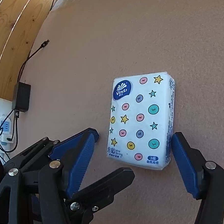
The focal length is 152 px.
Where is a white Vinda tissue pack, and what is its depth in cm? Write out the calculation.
Position in the image: (141, 122)
Edge pixels: (137, 166), (147, 73)
Size in pixels = sqrt((147 - 137)^2 + (166 - 73)^2) = 94 px
Real size: about 7.4 cm
Distance = focal length * real size / size in pixels = 152 * 7.4 / 94 = 12.0 cm
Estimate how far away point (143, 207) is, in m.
0.123
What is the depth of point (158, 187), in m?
0.122
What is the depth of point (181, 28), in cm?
14.5
